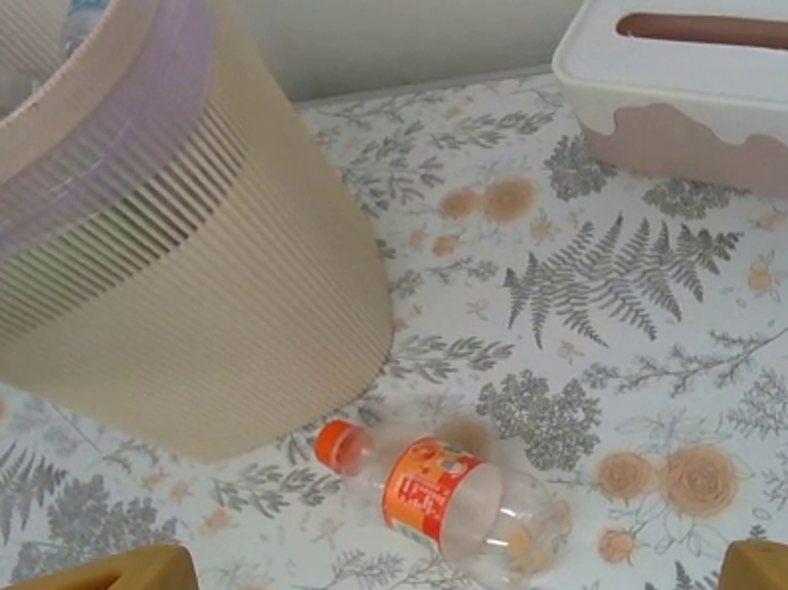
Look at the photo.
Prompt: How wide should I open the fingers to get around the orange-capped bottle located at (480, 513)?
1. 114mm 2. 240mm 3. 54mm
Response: 3

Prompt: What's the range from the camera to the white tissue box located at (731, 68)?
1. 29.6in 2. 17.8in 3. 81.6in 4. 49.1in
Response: 2

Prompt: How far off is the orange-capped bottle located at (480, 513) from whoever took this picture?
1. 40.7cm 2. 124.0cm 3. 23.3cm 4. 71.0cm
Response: 1

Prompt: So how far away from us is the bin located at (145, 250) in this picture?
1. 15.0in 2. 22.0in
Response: 1

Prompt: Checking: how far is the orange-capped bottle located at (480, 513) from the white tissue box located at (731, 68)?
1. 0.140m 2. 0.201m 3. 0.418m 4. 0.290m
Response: 4

